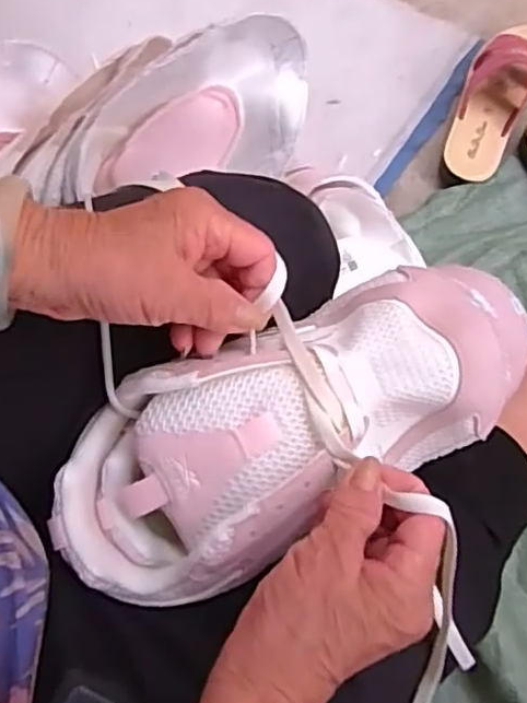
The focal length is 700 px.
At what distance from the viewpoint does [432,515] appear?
0.317 m

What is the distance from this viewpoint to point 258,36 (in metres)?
0.514

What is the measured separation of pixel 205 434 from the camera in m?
0.347

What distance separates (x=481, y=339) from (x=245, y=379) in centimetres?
12.4

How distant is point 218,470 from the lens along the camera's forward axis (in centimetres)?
34.7

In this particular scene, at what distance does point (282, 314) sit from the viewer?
13.96 inches

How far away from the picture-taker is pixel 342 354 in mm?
355

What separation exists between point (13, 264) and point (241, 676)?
18.4 centimetres

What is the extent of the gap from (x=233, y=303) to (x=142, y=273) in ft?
0.168

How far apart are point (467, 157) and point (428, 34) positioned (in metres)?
0.181

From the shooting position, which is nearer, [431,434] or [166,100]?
[431,434]

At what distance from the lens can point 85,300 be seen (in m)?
0.295

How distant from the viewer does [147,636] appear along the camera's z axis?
1.207ft

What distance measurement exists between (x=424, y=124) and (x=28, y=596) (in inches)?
25.82

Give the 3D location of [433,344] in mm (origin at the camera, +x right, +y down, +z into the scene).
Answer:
(87, -4, 354)

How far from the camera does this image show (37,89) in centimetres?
55.8

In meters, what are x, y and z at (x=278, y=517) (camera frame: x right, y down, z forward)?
(0.008, 0.077, 0.339)

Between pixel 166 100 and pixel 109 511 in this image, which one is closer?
pixel 109 511

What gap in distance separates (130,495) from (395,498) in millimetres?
128

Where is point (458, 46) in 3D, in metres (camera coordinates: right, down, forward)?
(0.236, -0.369, 0.802)
